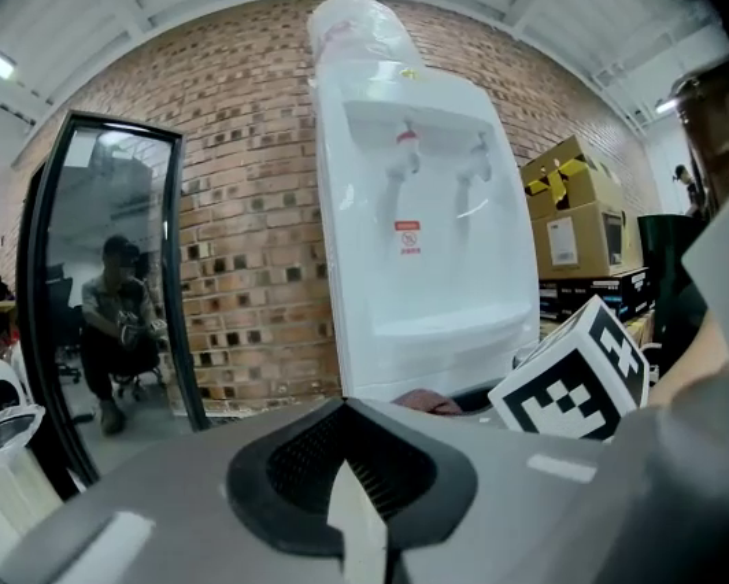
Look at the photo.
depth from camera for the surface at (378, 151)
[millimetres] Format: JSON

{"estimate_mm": 249}

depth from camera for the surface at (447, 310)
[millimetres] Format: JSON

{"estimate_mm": 268}

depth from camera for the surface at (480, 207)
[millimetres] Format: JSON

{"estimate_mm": 282}

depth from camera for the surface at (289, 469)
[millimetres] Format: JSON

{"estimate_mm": 57}

